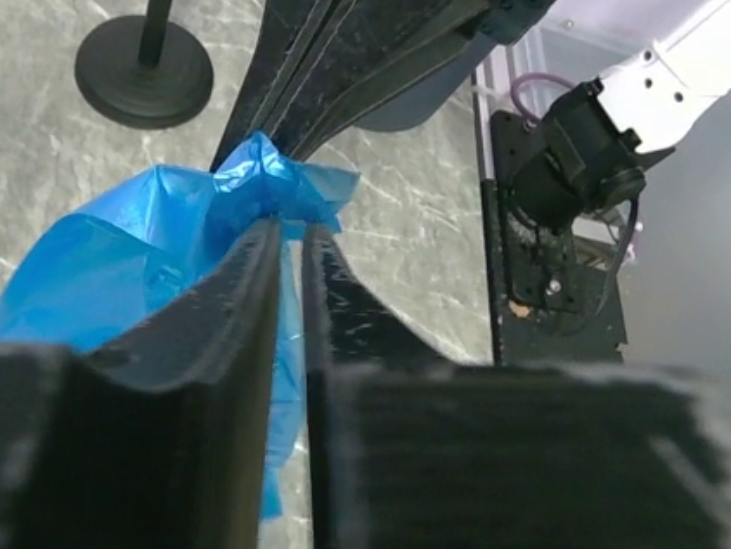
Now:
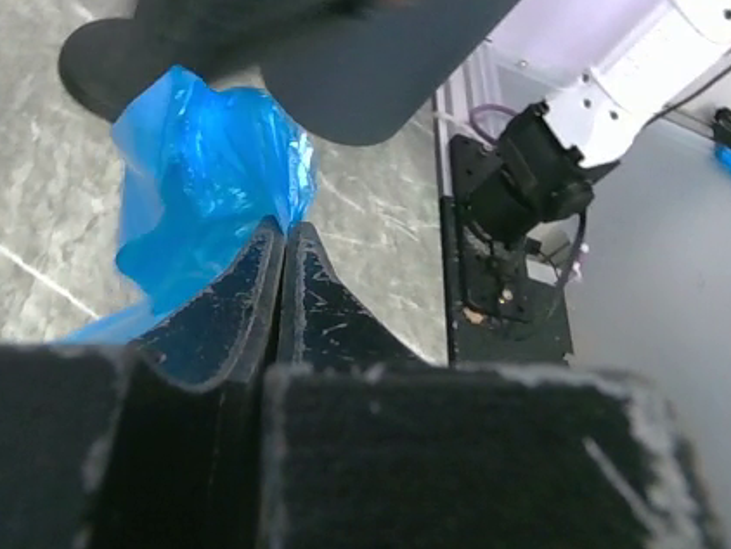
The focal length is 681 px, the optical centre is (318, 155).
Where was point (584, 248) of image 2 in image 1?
[638, 227]
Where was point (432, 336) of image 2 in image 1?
[475, 334]
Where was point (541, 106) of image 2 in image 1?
[594, 85]
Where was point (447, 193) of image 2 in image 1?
[489, 176]
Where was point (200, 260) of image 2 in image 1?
hidden
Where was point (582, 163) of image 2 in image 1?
[638, 148]
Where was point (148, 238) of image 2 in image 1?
moved
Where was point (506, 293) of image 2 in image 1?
[554, 284]
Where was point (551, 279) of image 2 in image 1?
[603, 257]
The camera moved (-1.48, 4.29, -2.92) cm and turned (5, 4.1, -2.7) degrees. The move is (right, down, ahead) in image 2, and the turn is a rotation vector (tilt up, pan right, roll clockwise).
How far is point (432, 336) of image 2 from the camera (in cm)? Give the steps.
In image 1: (475, 334)
Lens distortion: small
With the camera's turn undone = (475, 334) rotated by (-5, -4.1, 2.7) degrees = (418, 403)
Shift in y = 403 - 336 = 67 px
Pixels from centre = 403 - 155 = 248 px
Depth = (focal length * move down - pixels from centre * move ahead) / shift = (681 * 4.29 - 248 * (-2.92)) / 67 = (2921.49 - (-724.16)) / 67 = 3645.65 / 67 = 54.4 cm
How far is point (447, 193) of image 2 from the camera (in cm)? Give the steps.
In image 1: (489, 176)
Lens distortion: small
With the camera's turn undone = (489, 176) rotated by (-5, -4.1, 2.7) degrees = (436, 242)
Shift in y = 242 - 193 = 49 px
Pixels from centre = 242 - 155 = 87 px
Depth = (focal length * move down - pixels from centre * move ahead) / shift = (681 * 4.29 - 87 * (-2.92)) / 49 = (2921.49 - (-254.04)) / 49 = 3175.53 / 49 = 64.8 cm
